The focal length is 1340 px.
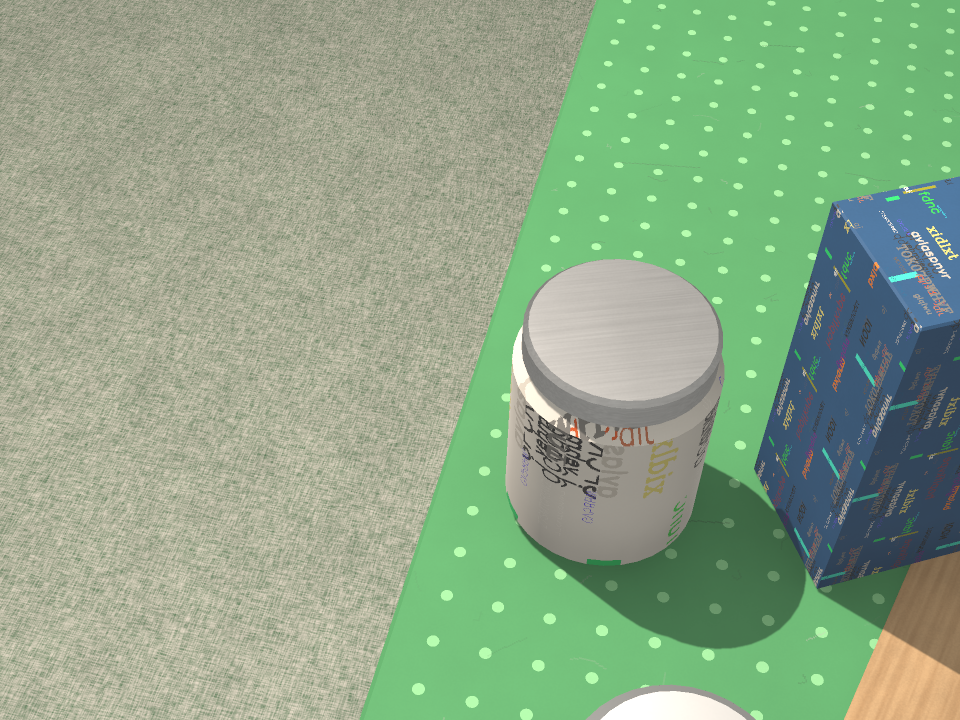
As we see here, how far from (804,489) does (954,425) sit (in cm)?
7.7

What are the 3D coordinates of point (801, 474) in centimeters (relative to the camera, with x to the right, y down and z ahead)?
(12.9, 4.6, 53.8)

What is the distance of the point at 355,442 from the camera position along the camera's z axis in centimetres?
167.6

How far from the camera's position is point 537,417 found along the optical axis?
49.6cm

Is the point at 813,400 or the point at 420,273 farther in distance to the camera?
the point at 420,273

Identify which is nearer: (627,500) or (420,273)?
(627,500)

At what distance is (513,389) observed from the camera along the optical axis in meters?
0.513

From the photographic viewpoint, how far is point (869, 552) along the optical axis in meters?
0.535

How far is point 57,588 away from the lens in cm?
153.3

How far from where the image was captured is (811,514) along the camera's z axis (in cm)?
53.6

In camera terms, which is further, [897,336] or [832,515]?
[832,515]

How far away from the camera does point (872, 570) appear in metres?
0.548

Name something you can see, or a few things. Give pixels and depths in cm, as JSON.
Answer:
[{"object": "jar", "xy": [611, 410], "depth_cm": 47.5}]

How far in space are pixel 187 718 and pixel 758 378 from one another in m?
0.998

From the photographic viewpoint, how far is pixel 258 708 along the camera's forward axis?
1.442 meters

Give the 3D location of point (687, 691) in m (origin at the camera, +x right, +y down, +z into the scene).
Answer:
(0.060, 0.095, 0.385)

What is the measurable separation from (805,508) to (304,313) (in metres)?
1.334

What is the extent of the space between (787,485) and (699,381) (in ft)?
0.321
